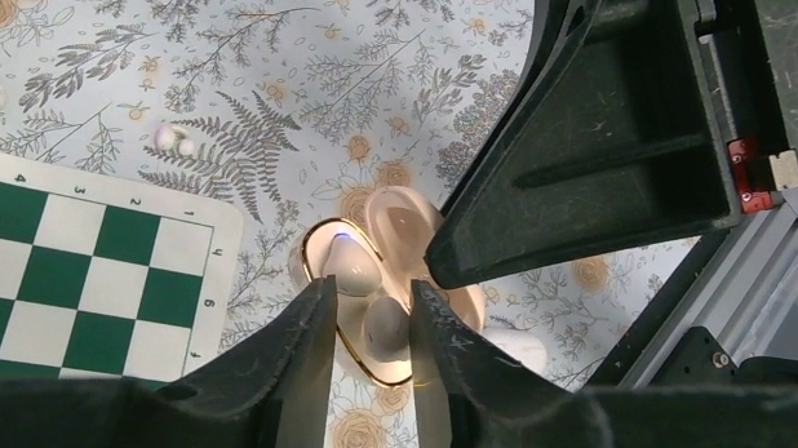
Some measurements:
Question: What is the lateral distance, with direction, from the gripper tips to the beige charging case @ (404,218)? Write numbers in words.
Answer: Right one centimetre

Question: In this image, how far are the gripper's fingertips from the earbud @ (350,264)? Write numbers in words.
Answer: One centimetre

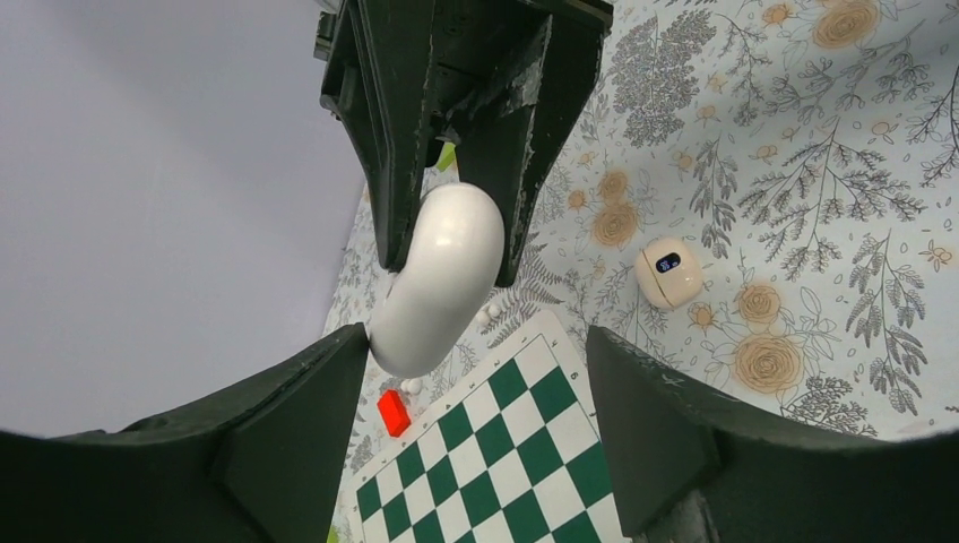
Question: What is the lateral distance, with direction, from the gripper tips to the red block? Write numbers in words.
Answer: Left ten centimetres

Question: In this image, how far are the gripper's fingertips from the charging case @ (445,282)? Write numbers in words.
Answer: Four centimetres

